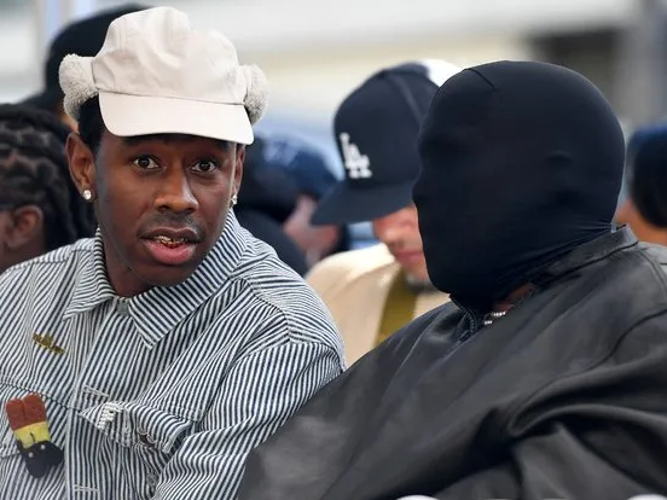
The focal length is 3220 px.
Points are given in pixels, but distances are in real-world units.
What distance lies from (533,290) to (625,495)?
0.62 metres

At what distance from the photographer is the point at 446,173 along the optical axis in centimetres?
478

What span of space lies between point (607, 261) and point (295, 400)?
2.44 ft

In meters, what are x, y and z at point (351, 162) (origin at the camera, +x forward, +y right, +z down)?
(7.67, 0.04, -0.21)

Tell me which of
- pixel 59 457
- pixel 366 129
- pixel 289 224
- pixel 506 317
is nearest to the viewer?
pixel 506 317

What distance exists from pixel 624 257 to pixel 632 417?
435 mm

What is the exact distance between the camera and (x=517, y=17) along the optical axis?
1211 inches

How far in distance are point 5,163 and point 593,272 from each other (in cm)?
301

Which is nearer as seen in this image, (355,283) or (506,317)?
(506,317)

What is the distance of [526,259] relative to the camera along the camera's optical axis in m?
4.67

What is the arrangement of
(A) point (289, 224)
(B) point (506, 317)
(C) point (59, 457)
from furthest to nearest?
(A) point (289, 224) > (C) point (59, 457) > (B) point (506, 317)

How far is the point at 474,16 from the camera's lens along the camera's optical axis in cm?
3126

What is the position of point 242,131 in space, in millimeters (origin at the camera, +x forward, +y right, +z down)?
(5304, -150, -196)

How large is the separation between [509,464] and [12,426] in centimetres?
148

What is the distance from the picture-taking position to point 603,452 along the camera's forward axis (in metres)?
4.21

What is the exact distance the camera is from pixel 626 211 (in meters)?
7.97

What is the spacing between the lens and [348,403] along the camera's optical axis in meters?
4.99

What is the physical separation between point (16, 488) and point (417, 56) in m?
26.8

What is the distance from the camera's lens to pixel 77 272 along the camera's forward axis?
5908 mm

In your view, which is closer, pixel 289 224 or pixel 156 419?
pixel 156 419

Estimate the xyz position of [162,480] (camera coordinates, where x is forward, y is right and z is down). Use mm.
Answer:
(5092, -271, 364)

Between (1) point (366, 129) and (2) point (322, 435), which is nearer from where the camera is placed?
(2) point (322, 435)

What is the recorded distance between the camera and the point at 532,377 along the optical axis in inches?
171
